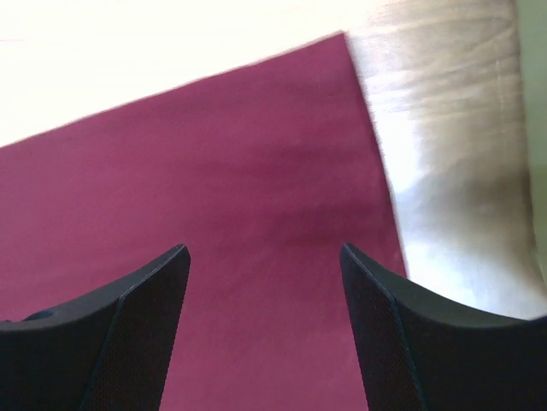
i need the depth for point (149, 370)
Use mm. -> 104mm
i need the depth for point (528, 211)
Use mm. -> 199mm
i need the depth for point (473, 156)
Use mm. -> 201mm
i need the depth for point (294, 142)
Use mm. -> 220mm
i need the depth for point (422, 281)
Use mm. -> 214mm
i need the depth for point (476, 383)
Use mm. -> 54mm
